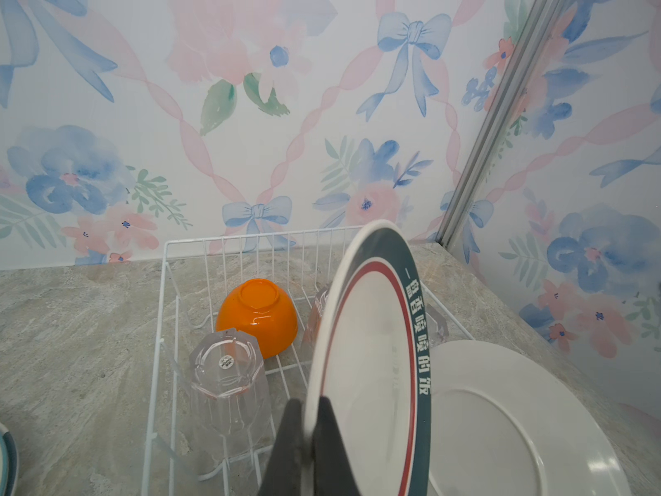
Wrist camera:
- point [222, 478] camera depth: 10 in.
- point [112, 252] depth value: 19 in.
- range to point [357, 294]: 6 in.
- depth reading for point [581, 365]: 21 in.
